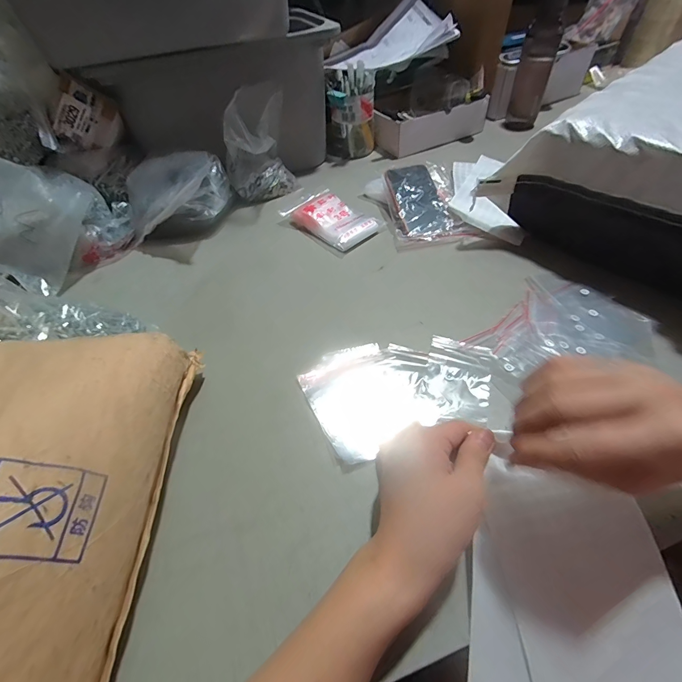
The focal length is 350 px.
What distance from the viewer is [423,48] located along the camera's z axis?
70.0 centimetres

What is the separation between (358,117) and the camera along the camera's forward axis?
0.691 meters

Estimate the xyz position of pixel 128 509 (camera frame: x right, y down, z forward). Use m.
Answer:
(-0.150, 0.119, 0.246)

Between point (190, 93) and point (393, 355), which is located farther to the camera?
point (190, 93)

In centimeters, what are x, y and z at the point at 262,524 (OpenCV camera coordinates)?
(-6.8, 15.9, 30.1)

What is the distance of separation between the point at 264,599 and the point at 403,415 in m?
0.193

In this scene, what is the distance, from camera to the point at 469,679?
0.769 feet

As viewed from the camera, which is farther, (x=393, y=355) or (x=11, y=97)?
(x=11, y=97)

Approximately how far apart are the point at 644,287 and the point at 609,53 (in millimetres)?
907

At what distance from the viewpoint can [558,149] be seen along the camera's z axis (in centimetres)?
42.7

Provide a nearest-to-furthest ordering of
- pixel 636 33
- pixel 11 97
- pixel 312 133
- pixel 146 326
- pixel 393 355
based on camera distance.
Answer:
pixel 393 355 → pixel 146 326 → pixel 11 97 → pixel 312 133 → pixel 636 33

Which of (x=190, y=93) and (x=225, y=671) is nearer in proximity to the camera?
(x=225, y=671)

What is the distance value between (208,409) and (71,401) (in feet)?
0.518

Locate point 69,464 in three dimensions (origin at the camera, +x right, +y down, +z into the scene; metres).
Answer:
(-0.172, 0.078, 0.220)

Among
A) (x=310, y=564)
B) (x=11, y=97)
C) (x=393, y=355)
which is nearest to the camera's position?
(x=310, y=564)

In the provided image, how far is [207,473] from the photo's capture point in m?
0.348

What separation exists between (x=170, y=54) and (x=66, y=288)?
0.387 meters

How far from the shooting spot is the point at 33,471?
204mm

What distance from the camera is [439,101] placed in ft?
2.542

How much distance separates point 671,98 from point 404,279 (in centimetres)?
38.2

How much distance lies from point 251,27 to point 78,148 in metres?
0.329

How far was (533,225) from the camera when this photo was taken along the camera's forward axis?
50.7cm

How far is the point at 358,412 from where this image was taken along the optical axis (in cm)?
35.6
